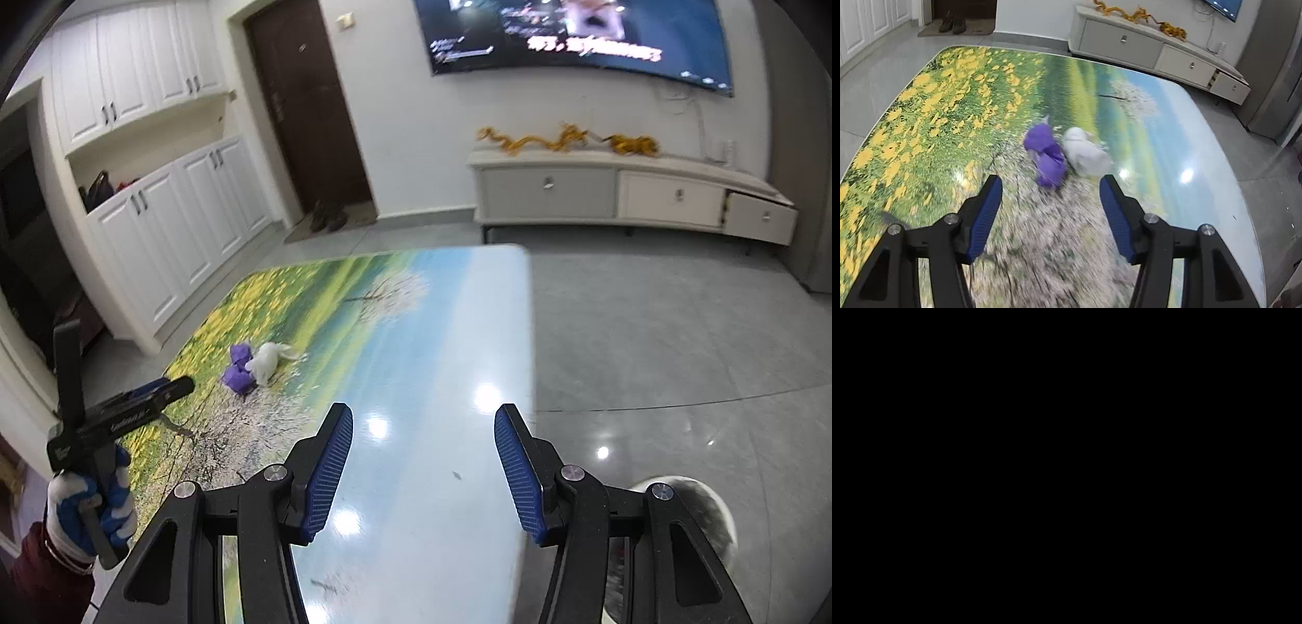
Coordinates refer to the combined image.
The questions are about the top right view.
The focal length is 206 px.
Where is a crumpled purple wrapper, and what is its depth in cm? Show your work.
Pixel: (1046, 154)
Opposite edges: (1032, 160), (1061, 150)
Apparent span = √((1061 - 1032)² + (160 - 150)²) = 31 px
Real span ≈ 3.2 cm
Distance = focal length · real span / apparent span = 206 · 3.2 / 31 = 21.3 cm
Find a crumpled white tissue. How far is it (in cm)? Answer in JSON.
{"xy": [1086, 151], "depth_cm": 20.9}
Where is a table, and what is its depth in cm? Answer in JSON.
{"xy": [927, 112], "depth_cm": 25.0}
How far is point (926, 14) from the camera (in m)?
1.771
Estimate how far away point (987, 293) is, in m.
0.117
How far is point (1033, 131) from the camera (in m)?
0.209
